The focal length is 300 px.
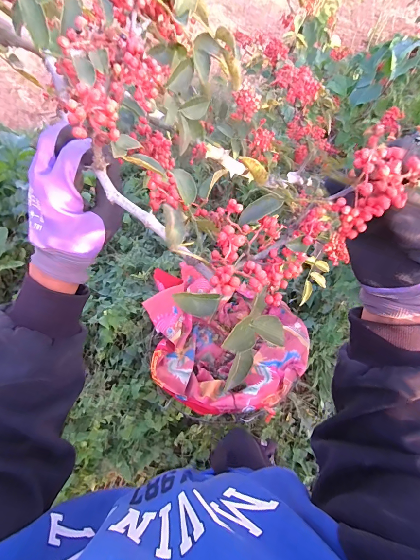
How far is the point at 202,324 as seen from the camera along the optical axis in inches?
56.08

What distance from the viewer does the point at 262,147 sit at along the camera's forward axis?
544mm

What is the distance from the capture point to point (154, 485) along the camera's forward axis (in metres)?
0.319

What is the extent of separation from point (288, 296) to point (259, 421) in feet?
1.988

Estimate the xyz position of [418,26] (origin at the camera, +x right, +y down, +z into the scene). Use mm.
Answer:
(928, -1129, 1349)

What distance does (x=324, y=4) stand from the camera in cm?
99.8

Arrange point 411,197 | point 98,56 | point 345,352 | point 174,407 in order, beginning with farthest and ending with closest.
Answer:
1. point 174,407
2. point 345,352
3. point 411,197
4. point 98,56

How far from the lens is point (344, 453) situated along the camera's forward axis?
30.4 cm

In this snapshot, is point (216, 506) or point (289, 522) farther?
point (216, 506)

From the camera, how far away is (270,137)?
54.5cm

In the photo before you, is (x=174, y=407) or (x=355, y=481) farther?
(x=174, y=407)

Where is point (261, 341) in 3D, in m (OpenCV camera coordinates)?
(0.224, 0.267, 1.326)

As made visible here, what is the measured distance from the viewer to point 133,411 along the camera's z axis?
1.124m

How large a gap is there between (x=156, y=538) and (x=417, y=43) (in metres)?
1.108

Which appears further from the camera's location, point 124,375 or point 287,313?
point 287,313

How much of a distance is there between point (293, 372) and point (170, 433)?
0.526 metres

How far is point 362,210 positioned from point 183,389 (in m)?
1.021

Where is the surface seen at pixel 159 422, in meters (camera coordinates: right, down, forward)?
(-0.183, 0.514, 1.091)

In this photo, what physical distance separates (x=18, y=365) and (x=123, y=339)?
100.6cm

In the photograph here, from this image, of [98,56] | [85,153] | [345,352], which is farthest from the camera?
[345,352]

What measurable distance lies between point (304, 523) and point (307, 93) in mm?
588

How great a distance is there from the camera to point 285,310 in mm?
1365

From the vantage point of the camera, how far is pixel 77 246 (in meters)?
0.284
